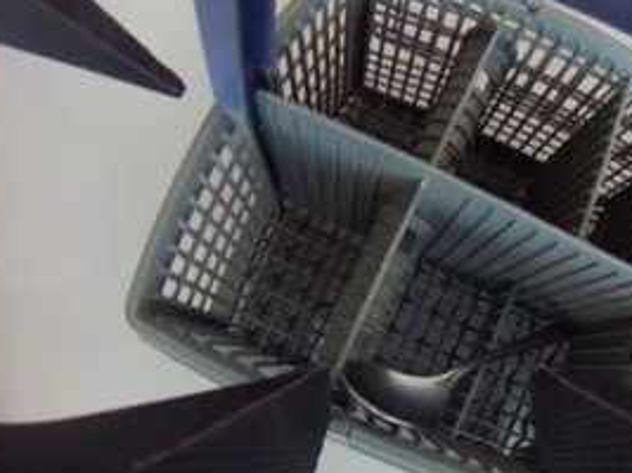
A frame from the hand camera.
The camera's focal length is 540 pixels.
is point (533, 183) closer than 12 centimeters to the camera No
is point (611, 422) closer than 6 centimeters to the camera No
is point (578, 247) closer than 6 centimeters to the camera No
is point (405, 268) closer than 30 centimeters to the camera Yes
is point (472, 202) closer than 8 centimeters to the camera No
